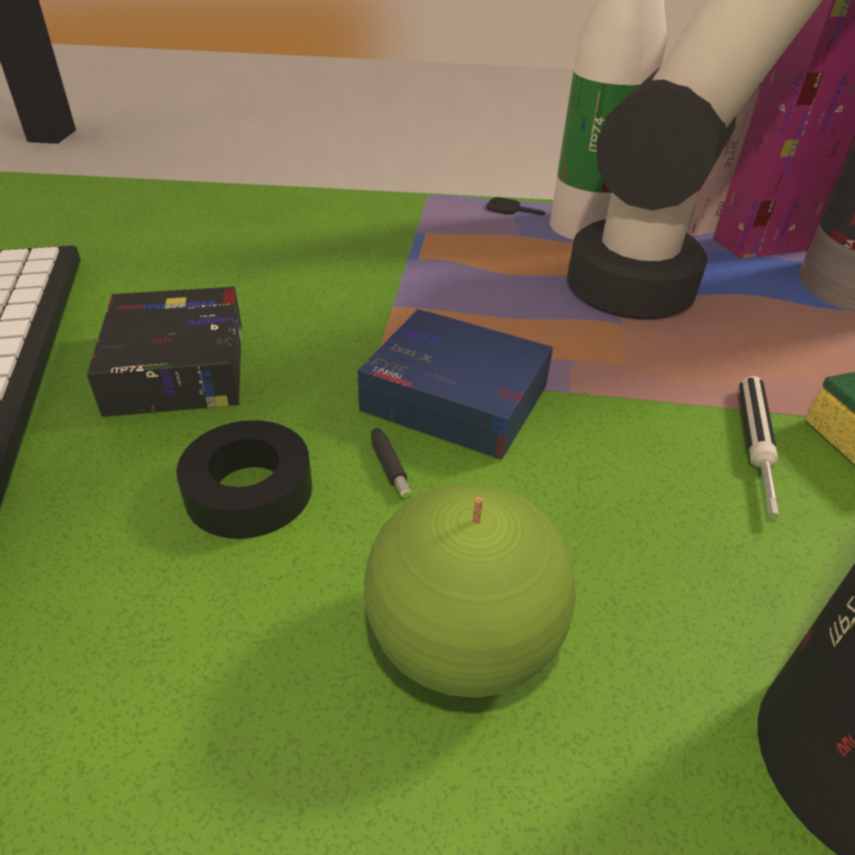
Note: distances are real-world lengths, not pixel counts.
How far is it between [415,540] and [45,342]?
0.292 meters

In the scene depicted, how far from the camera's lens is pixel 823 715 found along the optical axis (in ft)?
0.679

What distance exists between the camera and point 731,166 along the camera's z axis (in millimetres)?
527

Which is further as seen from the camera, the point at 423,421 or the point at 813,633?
the point at 423,421

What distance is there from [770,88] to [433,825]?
0.499 metres

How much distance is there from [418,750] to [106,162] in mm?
3338

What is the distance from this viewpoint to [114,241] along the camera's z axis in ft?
1.708

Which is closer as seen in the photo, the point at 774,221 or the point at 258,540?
the point at 258,540

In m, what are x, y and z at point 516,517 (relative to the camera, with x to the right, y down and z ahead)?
(0.030, 0.030, 0.232)

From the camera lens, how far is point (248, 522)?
302mm

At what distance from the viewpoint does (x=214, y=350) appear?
367 millimetres

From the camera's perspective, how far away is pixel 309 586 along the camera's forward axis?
29.0 cm

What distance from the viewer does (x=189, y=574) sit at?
0.958 feet

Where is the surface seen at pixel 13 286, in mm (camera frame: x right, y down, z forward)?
(-263, -89, 438)

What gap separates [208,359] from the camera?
1.182ft

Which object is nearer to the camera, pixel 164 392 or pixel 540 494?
pixel 540 494

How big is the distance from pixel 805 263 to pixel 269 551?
1.422 feet
